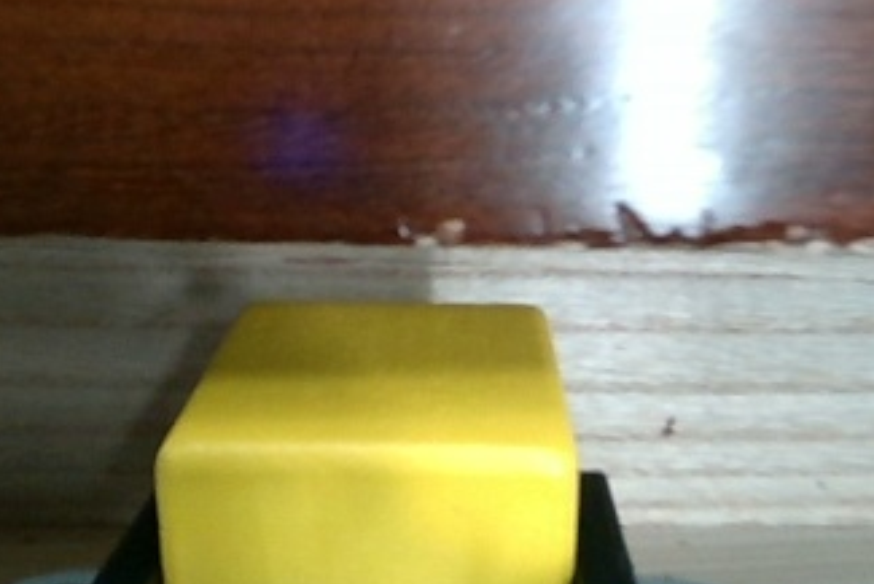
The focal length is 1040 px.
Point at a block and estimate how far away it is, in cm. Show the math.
Position in the image: (367, 475)
Edges: (162, 547), (574, 547)
Span in the image = 574 - 162 = 412 px
Real span ~ 4.9 cm
Distance from the camera = focal length * real span / span in the image = 1040 * 4.9 / 412 = 12.4 cm
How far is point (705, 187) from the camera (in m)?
0.13
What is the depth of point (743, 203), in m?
0.13
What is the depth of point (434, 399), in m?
0.14
